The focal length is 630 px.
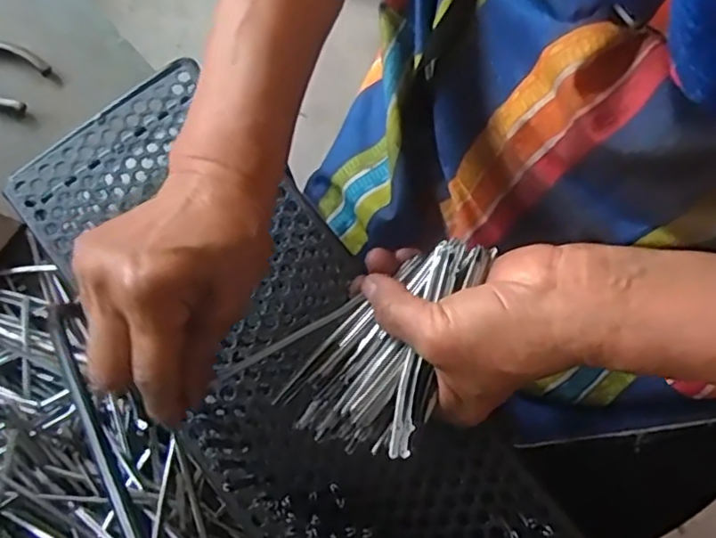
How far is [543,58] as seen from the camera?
0.298 m

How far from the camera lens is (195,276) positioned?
0.873 feet

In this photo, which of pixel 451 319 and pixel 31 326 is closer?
pixel 451 319

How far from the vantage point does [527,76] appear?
1.035 ft

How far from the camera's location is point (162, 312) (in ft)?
0.857

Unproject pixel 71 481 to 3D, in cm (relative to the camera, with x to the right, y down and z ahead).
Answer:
(-17.7, 13.1, 39.1)

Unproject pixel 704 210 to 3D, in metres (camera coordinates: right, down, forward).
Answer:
(0.158, -0.027, 0.289)

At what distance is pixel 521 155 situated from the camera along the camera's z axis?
1.127ft

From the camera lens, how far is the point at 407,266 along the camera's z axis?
1.104 feet

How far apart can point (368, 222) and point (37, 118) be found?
273mm

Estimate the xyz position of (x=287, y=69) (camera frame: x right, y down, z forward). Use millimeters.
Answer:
(-35, -100, 315)

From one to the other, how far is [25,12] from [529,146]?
1.369 ft

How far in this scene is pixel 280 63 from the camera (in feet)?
1.023

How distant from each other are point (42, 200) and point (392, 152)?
22.9 cm

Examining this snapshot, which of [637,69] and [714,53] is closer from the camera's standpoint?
[714,53]

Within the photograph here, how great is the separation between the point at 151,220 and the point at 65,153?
0.532 ft

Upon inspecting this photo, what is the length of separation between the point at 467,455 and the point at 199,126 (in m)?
0.231

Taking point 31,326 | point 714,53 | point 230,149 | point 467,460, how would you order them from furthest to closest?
1. point 31,326
2. point 467,460
3. point 230,149
4. point 714,53

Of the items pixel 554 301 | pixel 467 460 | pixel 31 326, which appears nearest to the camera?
pixel 554 301

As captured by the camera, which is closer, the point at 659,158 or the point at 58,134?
the point at 659,158

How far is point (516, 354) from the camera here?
27.4cm

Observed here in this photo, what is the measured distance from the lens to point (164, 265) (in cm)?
26.1

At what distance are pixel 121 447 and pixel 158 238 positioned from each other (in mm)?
195
